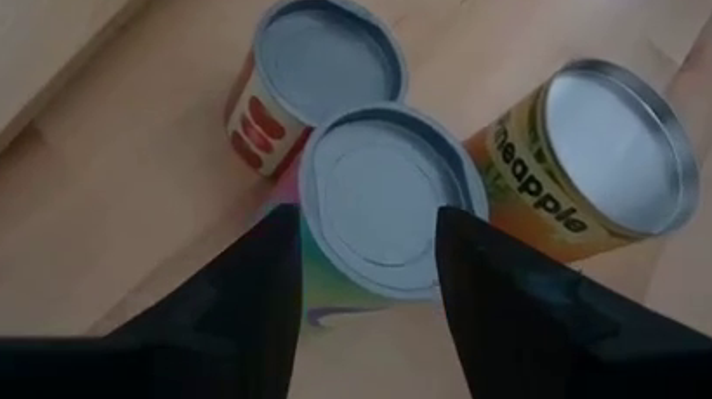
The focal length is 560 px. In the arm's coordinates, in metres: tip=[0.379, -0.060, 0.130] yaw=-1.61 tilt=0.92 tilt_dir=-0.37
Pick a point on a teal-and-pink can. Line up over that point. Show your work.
Teal-and-pink can: pixel (381, 169)
Spot straight below the gripper: (219, 340)
Error right in the image ≈ 0.029 m
Error up in the image ≈ 0.042 m
Image right, in the arm's axes = (cos(yaw), sin(yaw)) = (cos(-1.61), sin(-1.61)) = (-0.039, -0.999)
Image up, in the arm's axes = (-sin(yaw), cos(yaw)) = (0.999, -0.039)
Move = error right × image right + error up × image up = 0.029 × (-0.039, -0.999) + 0.042 × (0.999, -0.039) = (0.041, -0.031) m
New position = tip + move = (0.379, -0.060) + (0.041, -0.031) = (0.420, -0.091) m
Length of the move = √(0.041² + (-0.031)²) = 0.051 m
Lined up already (within 0.02 m)? 0.051 ≥ 0.02, so no
